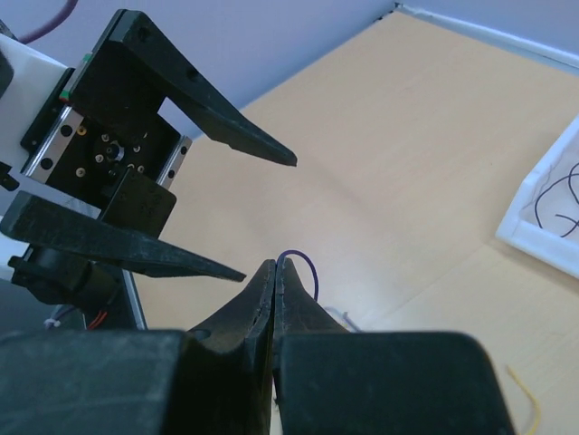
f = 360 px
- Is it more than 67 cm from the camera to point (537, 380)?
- no
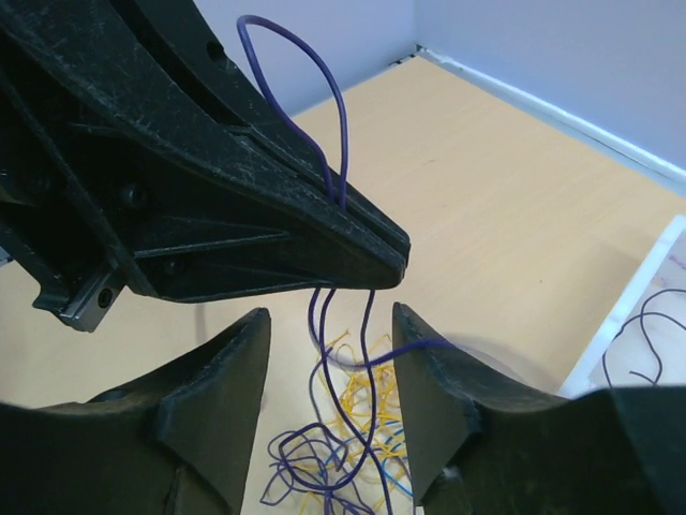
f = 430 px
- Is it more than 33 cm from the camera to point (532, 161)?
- yes
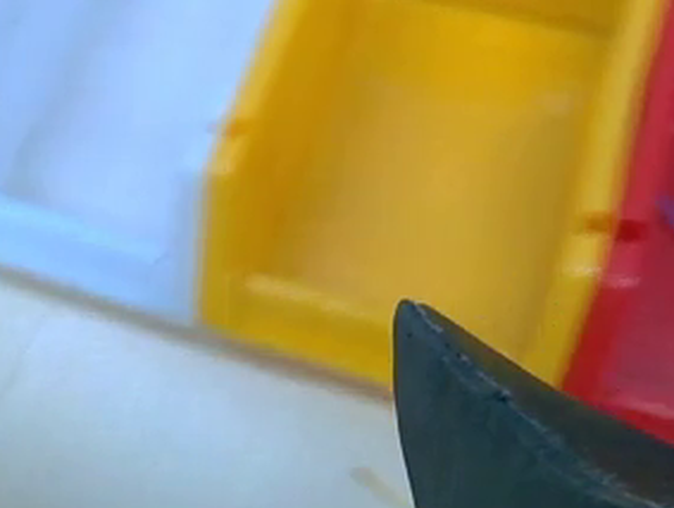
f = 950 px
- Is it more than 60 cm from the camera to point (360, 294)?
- no
